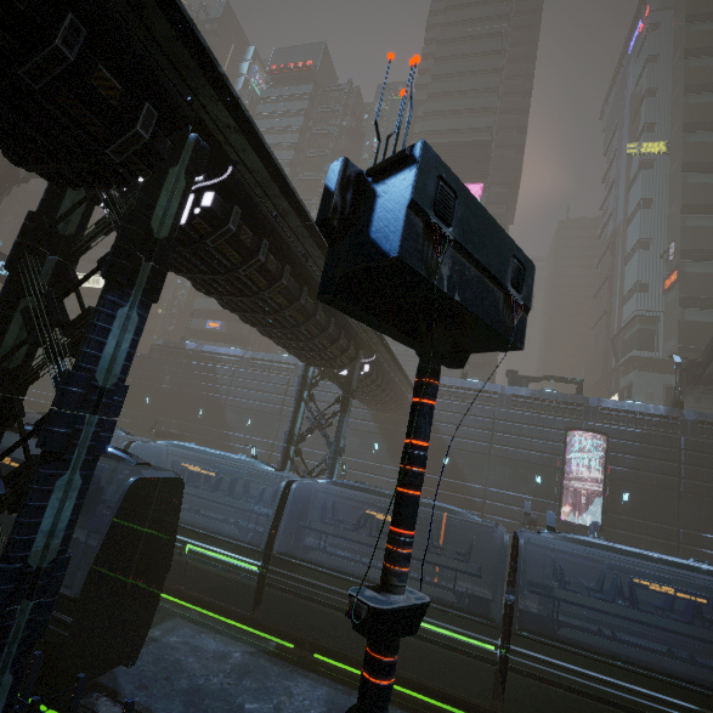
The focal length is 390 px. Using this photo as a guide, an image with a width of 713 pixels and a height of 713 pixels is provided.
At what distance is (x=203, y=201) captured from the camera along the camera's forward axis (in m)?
8.46

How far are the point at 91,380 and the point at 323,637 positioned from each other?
11735 mm

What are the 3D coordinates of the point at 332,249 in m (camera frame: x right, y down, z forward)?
(-0.26, -1.16, 4.25)

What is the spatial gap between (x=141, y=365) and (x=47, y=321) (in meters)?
38.1

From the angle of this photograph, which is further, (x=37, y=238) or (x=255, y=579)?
(x=255, y=579)

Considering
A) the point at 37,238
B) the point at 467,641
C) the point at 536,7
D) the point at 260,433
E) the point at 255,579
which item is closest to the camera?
the point at 37,238

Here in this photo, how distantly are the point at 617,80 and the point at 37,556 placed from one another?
10268cm

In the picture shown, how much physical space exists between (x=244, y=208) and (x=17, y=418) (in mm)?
6451

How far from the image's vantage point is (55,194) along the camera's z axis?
8207mm

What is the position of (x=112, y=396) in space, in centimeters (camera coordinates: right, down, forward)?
(-443, 73, 704)

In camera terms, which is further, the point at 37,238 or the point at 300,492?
the point at 300,492

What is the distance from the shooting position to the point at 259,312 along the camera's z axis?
13022mm

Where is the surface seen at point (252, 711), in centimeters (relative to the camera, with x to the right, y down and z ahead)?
(-291, 990, 1060)

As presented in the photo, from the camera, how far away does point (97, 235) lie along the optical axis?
869 cm

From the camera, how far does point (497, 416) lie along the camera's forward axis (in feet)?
98.1

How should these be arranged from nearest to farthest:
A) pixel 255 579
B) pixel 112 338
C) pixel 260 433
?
1. pixel 112 338
2. pixel 255 579
3. pixel 260 433

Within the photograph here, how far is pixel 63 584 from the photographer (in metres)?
9.45

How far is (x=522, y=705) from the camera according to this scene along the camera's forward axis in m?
11.1

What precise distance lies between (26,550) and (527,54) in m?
74.4

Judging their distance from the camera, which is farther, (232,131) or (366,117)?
(366,117)

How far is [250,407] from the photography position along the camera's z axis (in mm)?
35945

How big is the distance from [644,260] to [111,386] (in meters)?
59.8

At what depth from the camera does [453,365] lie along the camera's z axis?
556cm
